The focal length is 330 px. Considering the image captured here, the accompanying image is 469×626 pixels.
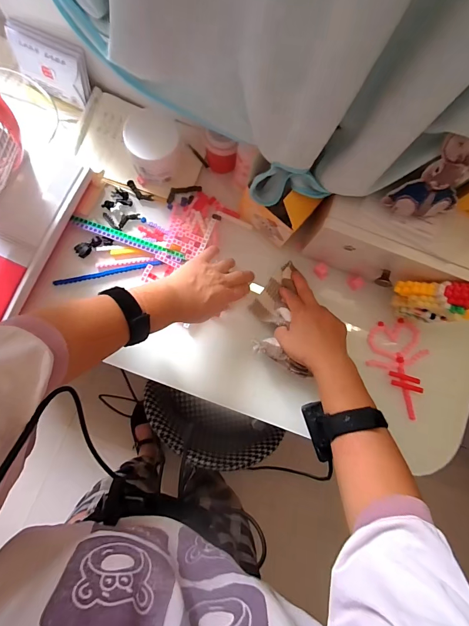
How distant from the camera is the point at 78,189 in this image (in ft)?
1.596

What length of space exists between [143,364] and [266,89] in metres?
0.367

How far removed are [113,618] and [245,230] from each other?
1.540ft

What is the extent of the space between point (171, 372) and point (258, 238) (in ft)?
0.816

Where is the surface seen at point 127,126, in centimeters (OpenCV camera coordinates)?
(-14.8, -25.7, 45.9)

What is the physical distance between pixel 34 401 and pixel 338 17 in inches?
14.90

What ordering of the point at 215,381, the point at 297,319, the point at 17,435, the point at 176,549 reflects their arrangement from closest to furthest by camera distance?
the point at 17,435 < the point at 176,549 < the point at 297,319 < the point at 215,381

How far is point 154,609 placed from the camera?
0.755 ft

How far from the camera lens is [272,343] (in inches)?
18.97

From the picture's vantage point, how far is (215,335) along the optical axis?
515mm

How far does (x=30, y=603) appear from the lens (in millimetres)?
197

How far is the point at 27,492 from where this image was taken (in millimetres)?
1057

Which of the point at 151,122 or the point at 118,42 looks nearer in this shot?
the point at 118,42

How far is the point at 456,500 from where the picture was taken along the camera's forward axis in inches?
60.10

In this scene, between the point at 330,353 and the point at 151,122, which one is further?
the point at 151,122

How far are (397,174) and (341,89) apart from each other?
13.2cm

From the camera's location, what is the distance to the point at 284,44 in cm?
29.1

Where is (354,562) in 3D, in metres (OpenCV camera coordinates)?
(0.105, 0.218, 0.290)

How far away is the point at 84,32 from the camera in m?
0.371

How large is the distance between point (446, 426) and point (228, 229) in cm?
45.8

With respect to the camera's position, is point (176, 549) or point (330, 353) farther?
point (330, 353)

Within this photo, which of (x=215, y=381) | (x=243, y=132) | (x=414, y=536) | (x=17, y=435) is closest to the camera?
(x=17, y=435)

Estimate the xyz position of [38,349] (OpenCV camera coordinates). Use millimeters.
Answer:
(-155, 29, 262)
